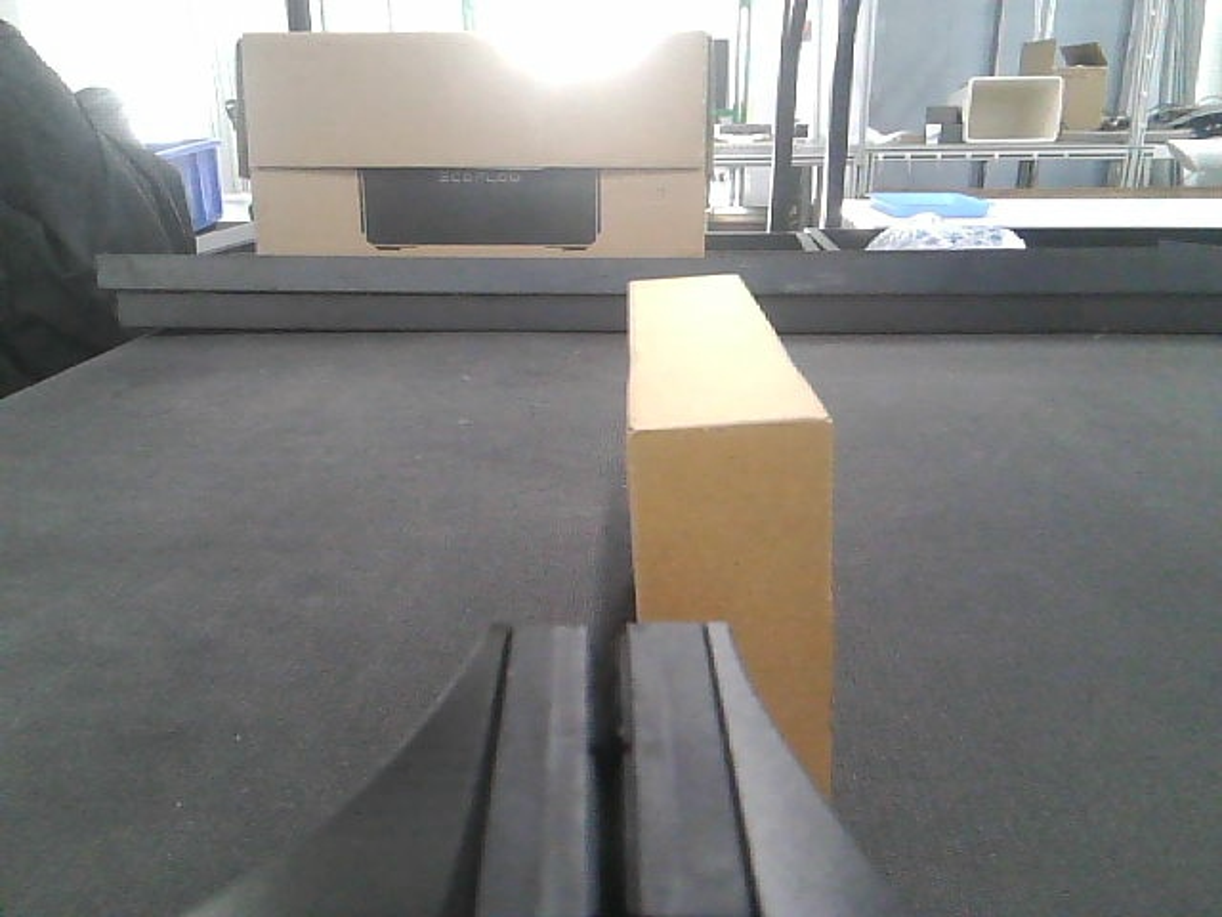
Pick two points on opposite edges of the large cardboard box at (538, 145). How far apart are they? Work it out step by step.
Physical size ≈ 48.2 cm
Edges: (247, 145), (707, 145)
Size in pixels = 707 - 247 = 460 px
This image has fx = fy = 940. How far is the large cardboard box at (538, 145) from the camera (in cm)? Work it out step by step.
Depth = focal length * physical size / size in pixels = 940 * 48.2 / 460 = 98.5 cm
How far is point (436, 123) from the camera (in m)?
0.983
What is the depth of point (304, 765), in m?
0.358
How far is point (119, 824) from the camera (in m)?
0.331
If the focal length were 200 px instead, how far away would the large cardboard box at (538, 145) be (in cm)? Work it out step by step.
Depth = focal length * physical size / size in pixels = 200 * 48.2 / 460 = 21.0 cm
